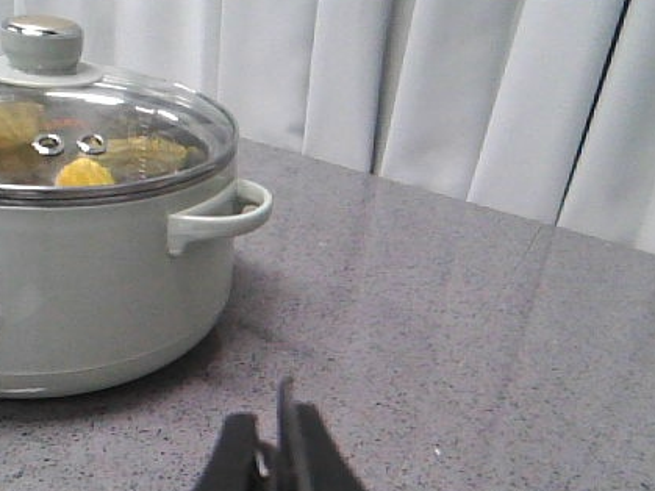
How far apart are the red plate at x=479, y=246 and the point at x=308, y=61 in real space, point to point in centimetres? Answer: I don't see any red plate in this image.
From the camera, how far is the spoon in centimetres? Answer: I don't see any spoon in this image.
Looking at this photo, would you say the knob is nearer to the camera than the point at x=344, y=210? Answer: yes
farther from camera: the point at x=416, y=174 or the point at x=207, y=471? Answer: the point at x=416, y=174
